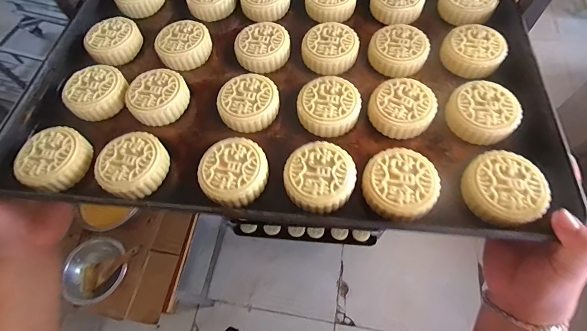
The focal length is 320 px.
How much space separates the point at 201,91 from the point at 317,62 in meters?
0.15

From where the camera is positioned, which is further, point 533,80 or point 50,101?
point 50,101

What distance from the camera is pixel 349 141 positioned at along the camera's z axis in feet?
1.21

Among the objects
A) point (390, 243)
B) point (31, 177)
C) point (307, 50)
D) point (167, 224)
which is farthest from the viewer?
point (390, 243)

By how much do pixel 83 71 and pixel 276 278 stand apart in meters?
1.27

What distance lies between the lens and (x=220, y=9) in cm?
46.2

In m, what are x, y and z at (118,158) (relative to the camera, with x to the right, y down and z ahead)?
(-0.184, -0.007, 0.338)

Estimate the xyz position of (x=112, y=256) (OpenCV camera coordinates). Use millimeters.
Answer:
(-564, 283, 1007)

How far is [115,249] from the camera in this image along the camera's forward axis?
1.01 meters

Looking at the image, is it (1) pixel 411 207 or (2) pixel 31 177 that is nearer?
(1) pixel 411 207

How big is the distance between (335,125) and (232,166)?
119 mm

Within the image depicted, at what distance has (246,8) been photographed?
460mm

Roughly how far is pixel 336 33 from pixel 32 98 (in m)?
0.38

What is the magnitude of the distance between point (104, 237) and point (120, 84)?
2.609ft

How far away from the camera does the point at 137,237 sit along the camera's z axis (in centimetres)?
104.2

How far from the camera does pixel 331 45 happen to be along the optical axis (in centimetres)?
40.4

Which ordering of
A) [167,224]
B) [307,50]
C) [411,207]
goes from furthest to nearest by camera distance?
[167,224] → [307,50] → [411,207]

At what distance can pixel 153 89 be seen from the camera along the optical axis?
38.4 centimetres

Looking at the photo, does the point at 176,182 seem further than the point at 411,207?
Yes

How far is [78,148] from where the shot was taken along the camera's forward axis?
351mm

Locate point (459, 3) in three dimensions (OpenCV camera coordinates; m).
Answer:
(0.223, -0.216, 0.431)

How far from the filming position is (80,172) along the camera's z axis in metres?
0.35

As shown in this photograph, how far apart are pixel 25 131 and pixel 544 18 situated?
109.89 inches
